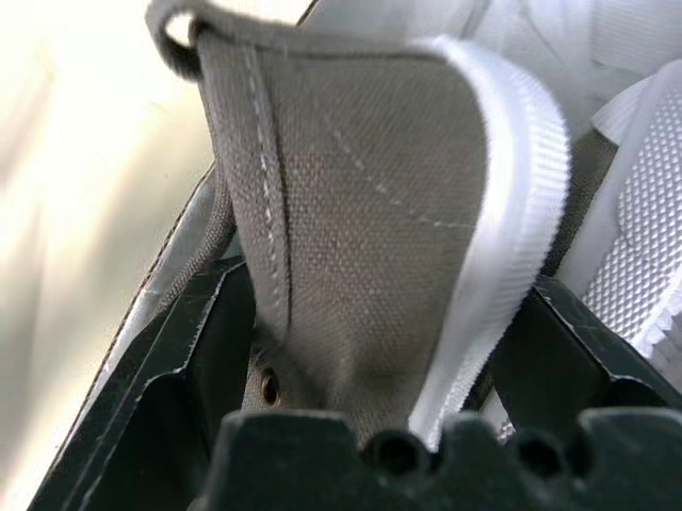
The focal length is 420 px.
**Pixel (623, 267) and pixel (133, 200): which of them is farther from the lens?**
pixel (133, 200)

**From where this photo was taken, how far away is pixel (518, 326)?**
7.9 centimeters

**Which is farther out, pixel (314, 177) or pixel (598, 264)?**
pixel (598, 264)

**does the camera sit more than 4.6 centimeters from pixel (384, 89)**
yes

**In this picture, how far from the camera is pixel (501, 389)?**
8.2 centimeters

